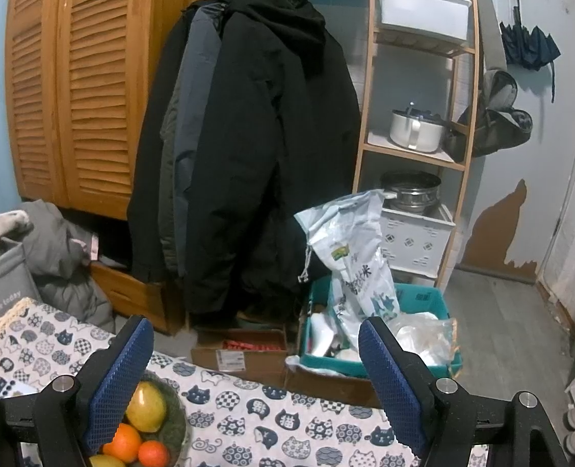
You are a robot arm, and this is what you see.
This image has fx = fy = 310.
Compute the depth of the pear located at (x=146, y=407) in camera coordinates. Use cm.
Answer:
36.1
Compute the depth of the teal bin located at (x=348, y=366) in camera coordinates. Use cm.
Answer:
57.3
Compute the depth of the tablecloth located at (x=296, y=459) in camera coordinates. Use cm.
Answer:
36.6
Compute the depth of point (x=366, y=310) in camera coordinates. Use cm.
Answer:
62.3
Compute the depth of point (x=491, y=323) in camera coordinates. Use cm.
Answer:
120.3
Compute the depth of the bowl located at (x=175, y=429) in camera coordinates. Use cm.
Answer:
38.1
